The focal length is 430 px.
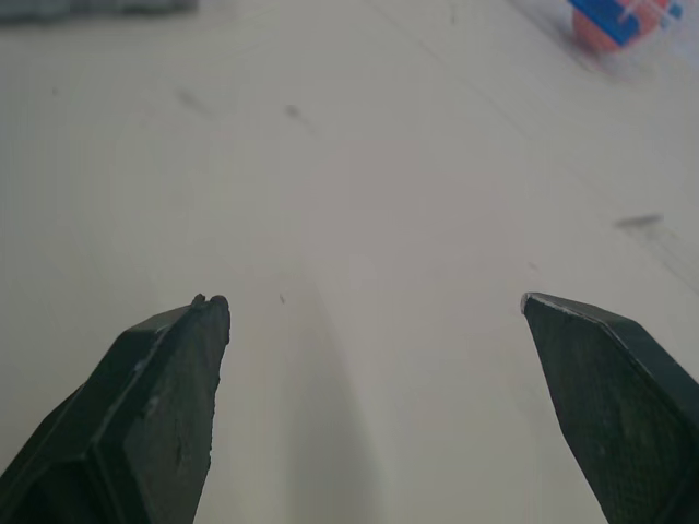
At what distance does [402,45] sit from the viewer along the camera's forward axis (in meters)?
0.30

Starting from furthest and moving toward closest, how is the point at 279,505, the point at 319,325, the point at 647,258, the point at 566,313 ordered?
the point at 647,258
the point at 319,325
the point at 279,505
the point at 566,313

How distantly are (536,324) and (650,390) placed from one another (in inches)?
1.41

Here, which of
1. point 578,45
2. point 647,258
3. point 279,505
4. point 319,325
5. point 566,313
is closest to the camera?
point 566,313

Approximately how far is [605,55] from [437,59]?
9.20 inches

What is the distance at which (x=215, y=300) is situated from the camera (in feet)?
0.32

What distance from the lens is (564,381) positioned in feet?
0.28

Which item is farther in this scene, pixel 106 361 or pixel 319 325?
pixel 319 325

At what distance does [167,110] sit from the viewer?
0.19 metres

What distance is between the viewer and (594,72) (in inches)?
15.39

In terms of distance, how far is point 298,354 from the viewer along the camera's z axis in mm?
149

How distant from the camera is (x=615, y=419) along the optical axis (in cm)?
6.9

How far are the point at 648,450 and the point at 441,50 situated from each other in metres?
0.32

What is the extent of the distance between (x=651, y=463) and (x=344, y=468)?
0.09 meters

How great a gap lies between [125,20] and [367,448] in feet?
0.75

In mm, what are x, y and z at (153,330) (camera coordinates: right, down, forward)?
(-34, 11, 73)

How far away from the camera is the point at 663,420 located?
5.9 centimetres

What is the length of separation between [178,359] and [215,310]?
2.5cm

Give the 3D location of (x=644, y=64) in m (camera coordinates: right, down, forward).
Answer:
(0.305, -0.208, 0.440)

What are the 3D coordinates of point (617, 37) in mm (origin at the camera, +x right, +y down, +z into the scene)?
(265, -226, 422)

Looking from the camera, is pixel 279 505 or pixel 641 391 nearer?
pixel 641 391

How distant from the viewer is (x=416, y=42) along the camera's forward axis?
31.1 centimetres

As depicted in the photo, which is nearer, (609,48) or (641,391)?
(641,391)
